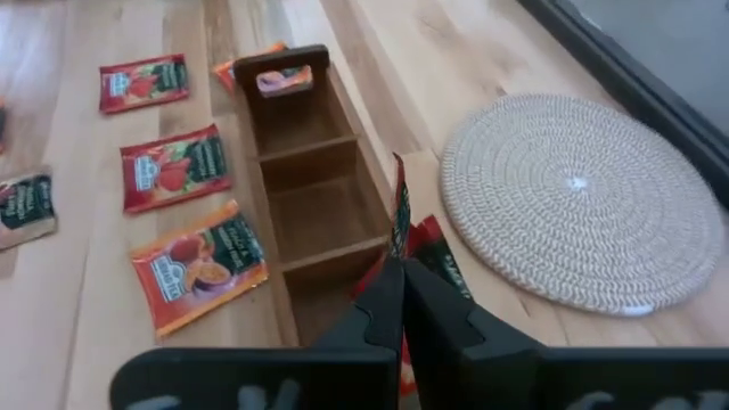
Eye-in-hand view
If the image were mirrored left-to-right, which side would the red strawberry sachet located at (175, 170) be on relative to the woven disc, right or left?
Right.
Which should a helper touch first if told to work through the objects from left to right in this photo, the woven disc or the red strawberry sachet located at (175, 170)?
The red strawberry sachet.
